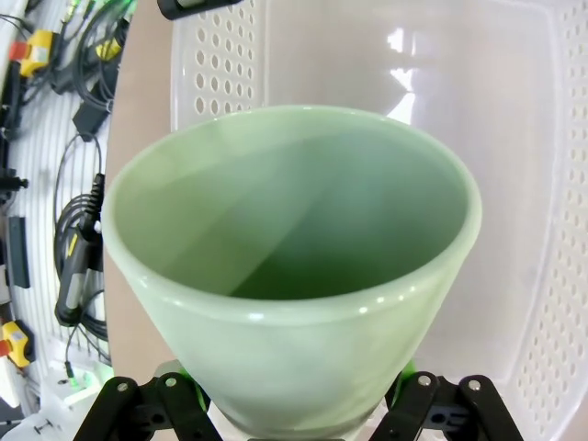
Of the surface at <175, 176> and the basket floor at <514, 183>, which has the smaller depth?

surface at <175, 176>

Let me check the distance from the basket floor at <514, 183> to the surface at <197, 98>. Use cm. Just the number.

19.5

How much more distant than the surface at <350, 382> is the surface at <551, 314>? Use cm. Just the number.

11.2

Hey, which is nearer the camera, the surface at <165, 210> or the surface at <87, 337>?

surface at <165, 210>

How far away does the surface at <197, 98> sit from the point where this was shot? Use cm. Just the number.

14.0

